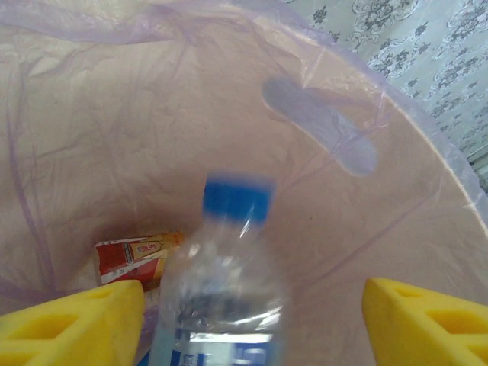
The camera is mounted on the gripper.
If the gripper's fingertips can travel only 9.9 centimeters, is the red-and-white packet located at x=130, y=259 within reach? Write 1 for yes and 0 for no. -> 0
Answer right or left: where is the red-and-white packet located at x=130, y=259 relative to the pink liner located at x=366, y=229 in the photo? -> left
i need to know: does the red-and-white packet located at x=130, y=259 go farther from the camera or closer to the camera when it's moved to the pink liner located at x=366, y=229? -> closer
